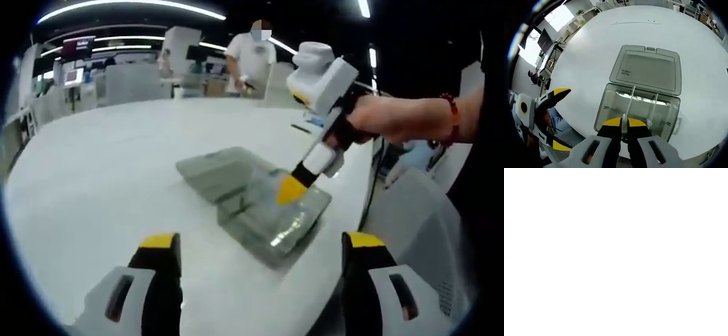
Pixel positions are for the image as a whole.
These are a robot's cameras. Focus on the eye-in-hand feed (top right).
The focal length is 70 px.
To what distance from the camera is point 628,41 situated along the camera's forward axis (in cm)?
25.0

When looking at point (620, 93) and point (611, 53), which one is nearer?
point (620, 93)

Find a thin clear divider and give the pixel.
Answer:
[631,100]

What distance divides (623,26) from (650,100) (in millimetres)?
387

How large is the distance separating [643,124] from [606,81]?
0.547 feet

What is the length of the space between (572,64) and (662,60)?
398 millimetres

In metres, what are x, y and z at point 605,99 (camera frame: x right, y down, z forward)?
(-0.037, 0.033, 0.163)

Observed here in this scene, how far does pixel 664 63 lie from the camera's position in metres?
0.16

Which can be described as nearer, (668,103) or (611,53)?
(668,103)

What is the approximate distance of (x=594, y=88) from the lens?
0.23 metres

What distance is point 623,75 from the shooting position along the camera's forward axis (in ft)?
0.57

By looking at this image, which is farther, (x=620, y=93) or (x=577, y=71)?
(x=577, y=71)

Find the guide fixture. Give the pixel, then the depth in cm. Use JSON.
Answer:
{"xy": [603, 112], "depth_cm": 16.7}

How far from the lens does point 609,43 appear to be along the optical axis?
0.28 metres

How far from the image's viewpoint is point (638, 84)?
0.513 ft

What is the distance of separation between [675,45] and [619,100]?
0.912 ft

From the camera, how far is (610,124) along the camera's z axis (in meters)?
0.08

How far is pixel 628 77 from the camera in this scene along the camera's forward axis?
0.17 metres

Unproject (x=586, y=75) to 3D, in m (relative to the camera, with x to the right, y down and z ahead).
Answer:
(-0.135, -0.036, 0.253)
